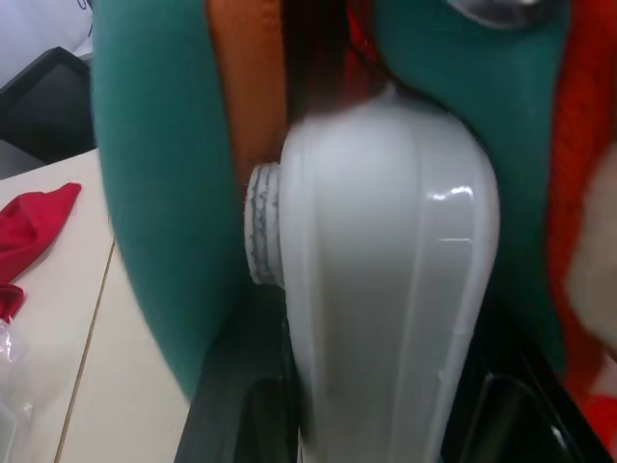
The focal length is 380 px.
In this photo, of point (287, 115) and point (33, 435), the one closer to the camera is point (287, 115).
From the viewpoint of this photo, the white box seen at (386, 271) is 5.3 centimetres away.
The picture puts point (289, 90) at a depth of 6.0 centimetres.
